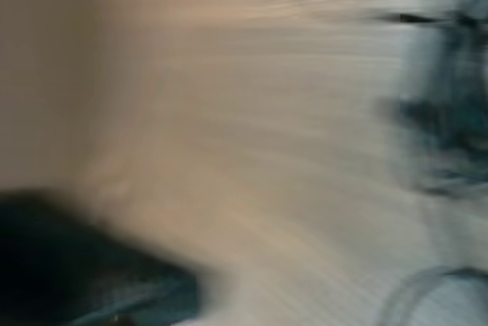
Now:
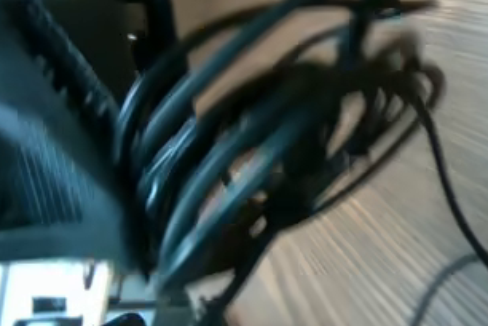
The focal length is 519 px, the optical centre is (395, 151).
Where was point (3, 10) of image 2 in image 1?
moved
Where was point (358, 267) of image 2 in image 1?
[311, 314]
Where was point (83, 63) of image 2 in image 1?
moved
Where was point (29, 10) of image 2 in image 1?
moved
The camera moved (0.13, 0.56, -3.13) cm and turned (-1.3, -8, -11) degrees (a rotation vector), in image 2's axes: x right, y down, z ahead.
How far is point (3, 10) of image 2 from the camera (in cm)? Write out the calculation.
In image 1: it moved, so can't triangulate
Depth by eye ≈ 12.3 cm
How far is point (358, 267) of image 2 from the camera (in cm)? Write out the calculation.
In image 1: (311, 314)
Lens distortion: small
Corrected for the turn = (311, 314) rotated by (1.3, 8, 11) degrees = (356, 287)
Disparity in y = 287 - 267 = 20 px
Pixels from centre = 287 - 151 = 136 px
Depth = (focal length * move down - pixels from centre * move ahead) / disparity = (519 * 0.56 - 136 * (-3.13)) / 20 = (290.64 - (-425.68)) / 20 = 716.32 / 20 = 35.8 cm
